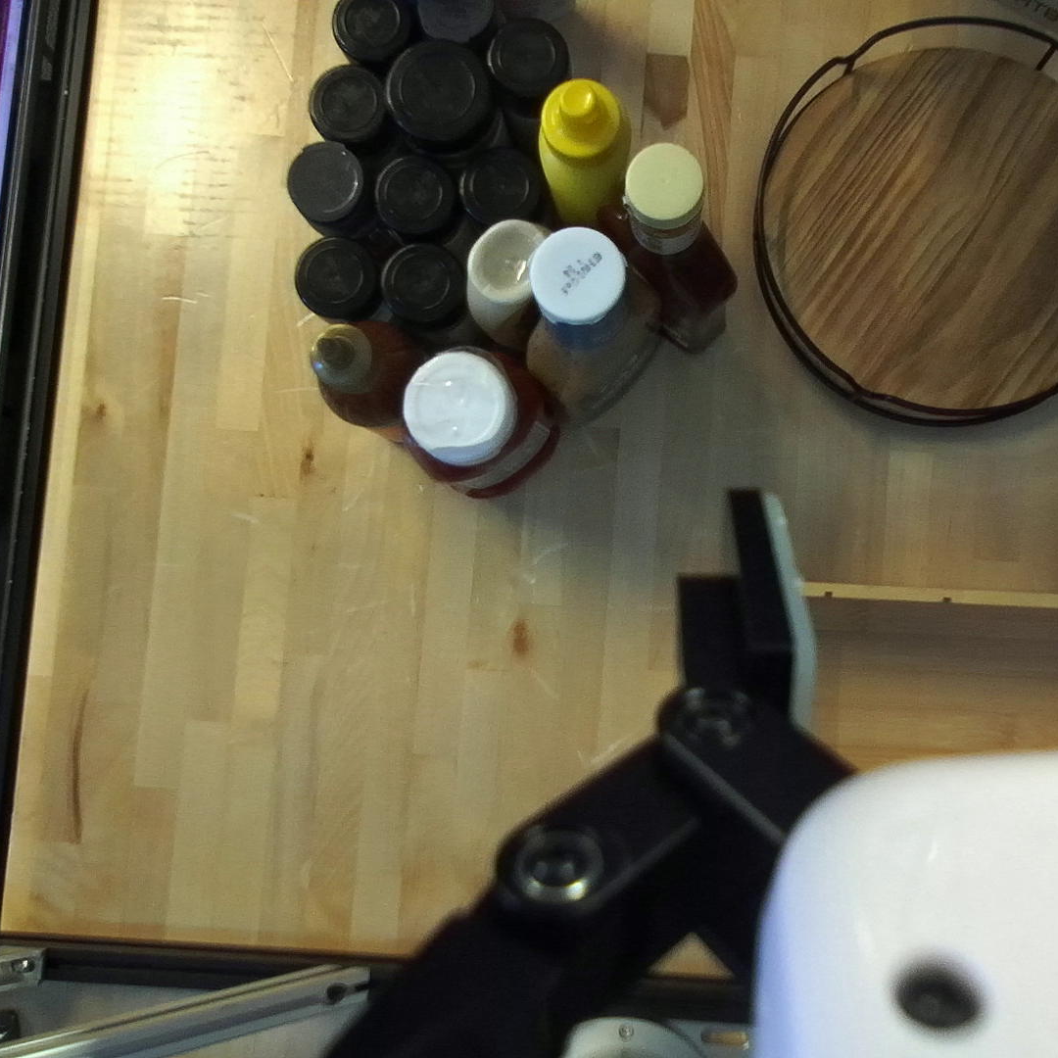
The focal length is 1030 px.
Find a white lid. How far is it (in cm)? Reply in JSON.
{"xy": [457, 402], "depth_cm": 49.4}
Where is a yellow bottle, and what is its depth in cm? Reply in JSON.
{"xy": [582, 116], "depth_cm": 50.0}
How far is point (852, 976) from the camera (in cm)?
7.4
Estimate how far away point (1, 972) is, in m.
0.592
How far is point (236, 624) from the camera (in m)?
0.639
